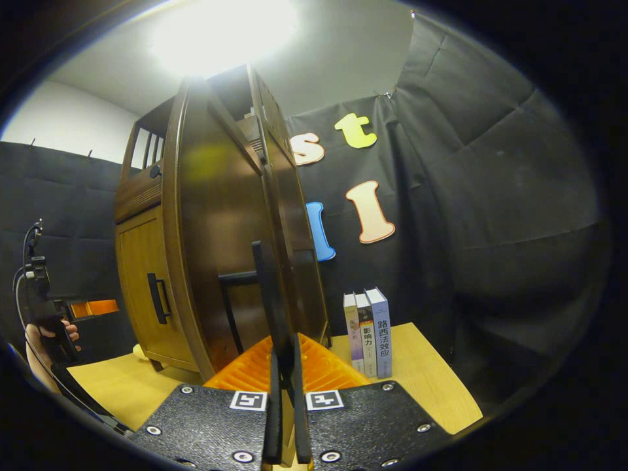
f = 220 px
Q: camera to the point at column 129, row 232 longer than camera to the point at column 403, row 371?
A: yes
Q: Is the point at column 464, row 209 nearer to the point the photo was taken from than the point at column 137, row 274?
A: no
Q: Of the point at column 112, row 244 and the point at column 288, row 94, which one is farther from the camera?
A: the point at column 288, row 94
Q: Can you tell how far the point at column 144, row 375 is from the camera?
A: about 36.1 cm
Q: Measure how far the point at column 288, row 94 and the point at column 403, row 371 are from each other.
A: about 178.4 cm
